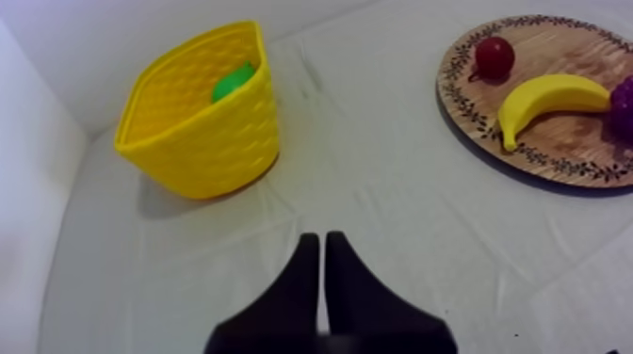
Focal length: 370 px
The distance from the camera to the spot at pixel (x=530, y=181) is 29.2 centimeters.
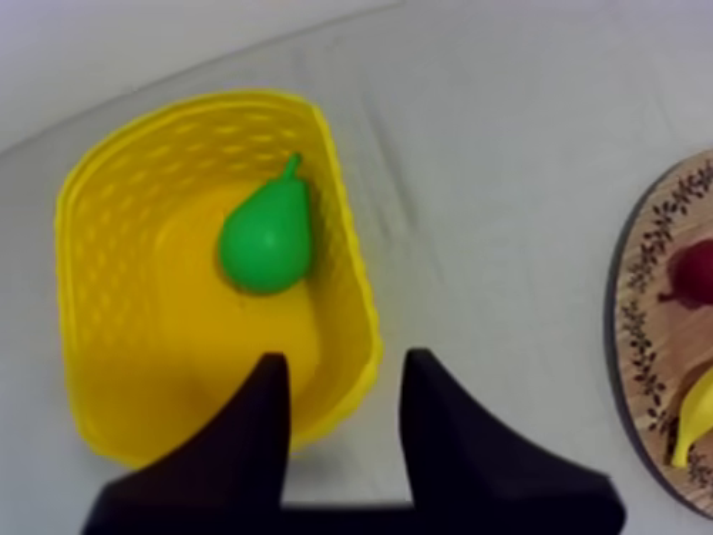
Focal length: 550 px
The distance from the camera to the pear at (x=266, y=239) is 35.2 centimeters.
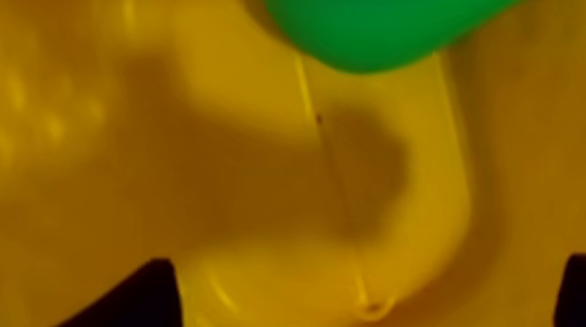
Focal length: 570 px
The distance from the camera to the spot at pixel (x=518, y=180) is 18.6 centimeters.
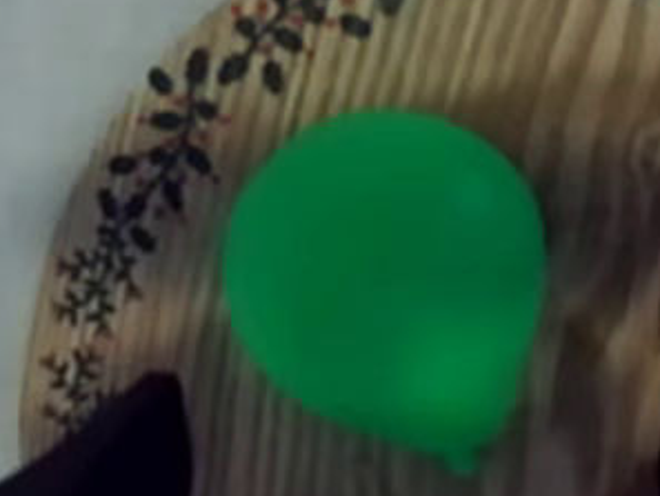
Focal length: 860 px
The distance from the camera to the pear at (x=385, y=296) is 16.5 centimeters.
